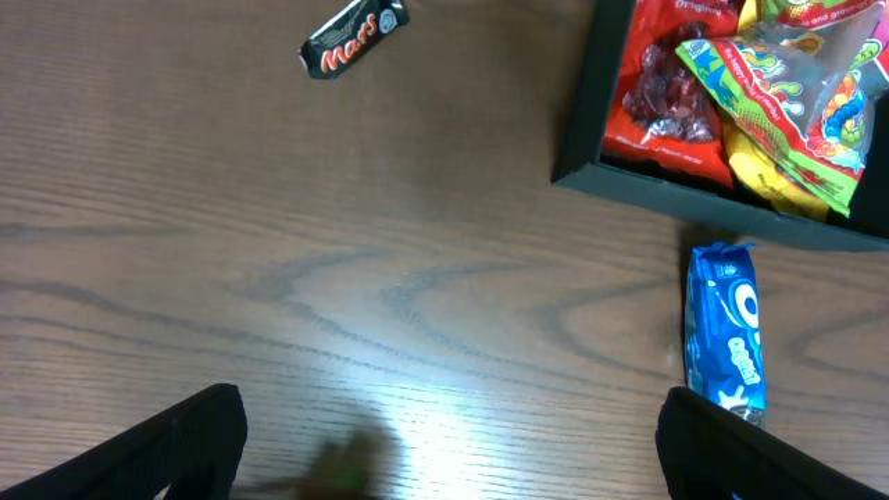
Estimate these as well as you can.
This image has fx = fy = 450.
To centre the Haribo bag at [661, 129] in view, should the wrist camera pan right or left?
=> right
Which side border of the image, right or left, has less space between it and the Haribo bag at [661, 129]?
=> right
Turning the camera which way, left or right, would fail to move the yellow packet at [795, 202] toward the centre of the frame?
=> left
